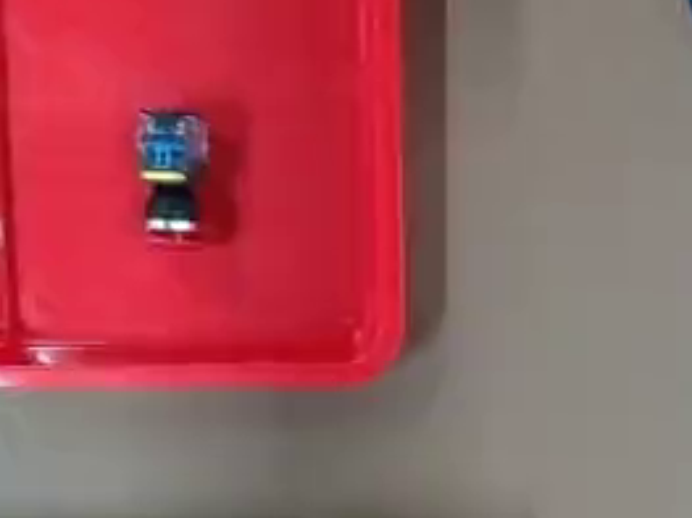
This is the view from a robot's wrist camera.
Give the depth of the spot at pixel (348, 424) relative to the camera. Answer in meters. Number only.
0.608
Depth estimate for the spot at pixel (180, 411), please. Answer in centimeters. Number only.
62.3
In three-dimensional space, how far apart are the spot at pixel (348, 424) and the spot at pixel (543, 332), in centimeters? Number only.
12.8
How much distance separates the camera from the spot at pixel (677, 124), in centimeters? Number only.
58.5
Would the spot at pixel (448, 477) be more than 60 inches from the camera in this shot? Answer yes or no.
no
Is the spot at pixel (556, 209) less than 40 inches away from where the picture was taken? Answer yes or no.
yes
